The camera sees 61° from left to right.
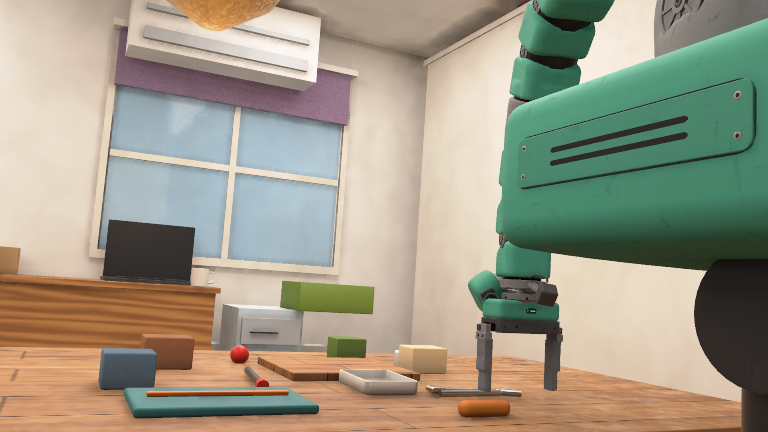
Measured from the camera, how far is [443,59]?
14.434 feet

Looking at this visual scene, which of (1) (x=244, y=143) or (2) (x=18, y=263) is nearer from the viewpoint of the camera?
(2) (x=18, y=263)

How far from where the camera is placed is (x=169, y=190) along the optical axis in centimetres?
399.4

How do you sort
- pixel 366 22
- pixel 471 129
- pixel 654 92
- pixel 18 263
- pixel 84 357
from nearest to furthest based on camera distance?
pixel 654 92 → pixel 84 357 → pixel 18 263 → pixel 471 129 → pixel 366 22

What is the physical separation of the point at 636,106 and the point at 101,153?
391.7cm

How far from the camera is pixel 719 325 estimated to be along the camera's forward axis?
418mm

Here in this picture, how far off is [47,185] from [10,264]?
1.754 ft

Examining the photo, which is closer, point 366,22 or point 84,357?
point 84,357

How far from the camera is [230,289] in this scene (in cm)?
412.5

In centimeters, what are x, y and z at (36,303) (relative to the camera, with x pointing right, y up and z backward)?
(-165.4, -41.7, -313.2)

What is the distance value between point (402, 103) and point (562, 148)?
14.555ft

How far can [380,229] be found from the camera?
181.51 inches

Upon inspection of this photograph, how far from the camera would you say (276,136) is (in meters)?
4.313

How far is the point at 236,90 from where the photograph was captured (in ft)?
13.633

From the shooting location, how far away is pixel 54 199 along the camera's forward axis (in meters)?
3.725

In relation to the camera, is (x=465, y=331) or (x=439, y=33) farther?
(x=439, y=33)

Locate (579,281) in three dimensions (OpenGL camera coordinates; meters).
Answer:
(0.899, -0.301, -3.024)

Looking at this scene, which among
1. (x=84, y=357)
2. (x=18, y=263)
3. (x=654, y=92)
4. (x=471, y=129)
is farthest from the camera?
(x=471, y=129)

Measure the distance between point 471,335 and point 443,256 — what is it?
58.0 centimetres

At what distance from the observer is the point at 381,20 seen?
167.36 inches

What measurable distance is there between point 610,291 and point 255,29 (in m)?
2.508

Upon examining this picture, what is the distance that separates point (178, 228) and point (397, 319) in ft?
5.372

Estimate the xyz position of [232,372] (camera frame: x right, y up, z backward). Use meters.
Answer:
(-0.261, -0.270, -1.135)
